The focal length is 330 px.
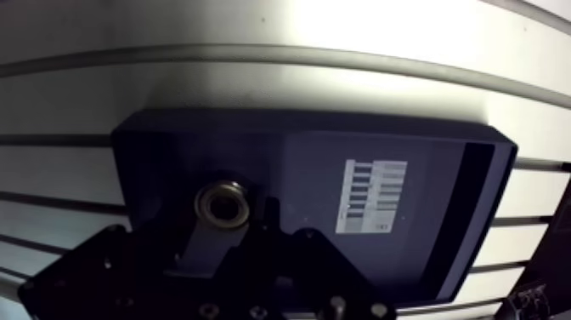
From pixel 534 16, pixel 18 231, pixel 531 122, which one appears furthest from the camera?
pixel 18 231

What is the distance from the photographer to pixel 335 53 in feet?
0.516

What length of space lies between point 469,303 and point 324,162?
8.62 inches

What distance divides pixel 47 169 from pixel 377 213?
0.726 ft

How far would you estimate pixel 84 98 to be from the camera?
0.160m

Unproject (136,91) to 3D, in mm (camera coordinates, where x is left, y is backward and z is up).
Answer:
(79, -160, 42)

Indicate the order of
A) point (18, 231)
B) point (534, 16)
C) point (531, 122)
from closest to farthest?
point (534, 16)
point (531, 122)
point (18, 231)

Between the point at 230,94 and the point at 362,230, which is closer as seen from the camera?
the point at 230,94

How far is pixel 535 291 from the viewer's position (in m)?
1.598

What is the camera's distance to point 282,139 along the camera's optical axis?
168mm

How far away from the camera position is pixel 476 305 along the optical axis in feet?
0.842

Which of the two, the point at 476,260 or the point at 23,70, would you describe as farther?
the point at 476,260

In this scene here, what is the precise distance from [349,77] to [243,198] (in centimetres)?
8.4

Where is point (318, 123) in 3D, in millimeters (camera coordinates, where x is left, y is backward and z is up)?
(-17, -149, 21)

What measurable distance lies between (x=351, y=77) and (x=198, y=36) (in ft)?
0.260

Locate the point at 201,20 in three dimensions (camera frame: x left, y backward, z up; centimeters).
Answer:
(3.9, -14.3, 7.2)

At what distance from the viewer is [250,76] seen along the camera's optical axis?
0.158m

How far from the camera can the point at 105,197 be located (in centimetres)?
19.2

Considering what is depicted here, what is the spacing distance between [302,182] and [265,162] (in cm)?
2.4

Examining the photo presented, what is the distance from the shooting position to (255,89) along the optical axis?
161 mm

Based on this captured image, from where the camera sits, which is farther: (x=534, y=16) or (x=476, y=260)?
(x=476, y=260)

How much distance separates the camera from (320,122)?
15.0cm

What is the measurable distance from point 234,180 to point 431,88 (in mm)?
118
